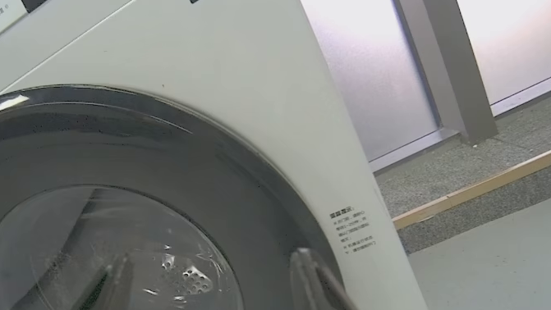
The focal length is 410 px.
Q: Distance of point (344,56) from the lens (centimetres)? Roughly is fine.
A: Around 138 cm.
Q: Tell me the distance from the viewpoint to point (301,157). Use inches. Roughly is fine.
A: 15 in, roughly.
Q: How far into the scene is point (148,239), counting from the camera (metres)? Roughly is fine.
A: Around 0.42 m.
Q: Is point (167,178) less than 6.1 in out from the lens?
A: no
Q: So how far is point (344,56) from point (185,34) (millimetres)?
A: approx 1093 mm
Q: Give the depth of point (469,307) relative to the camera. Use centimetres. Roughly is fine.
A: Its depth is about 86 cm.
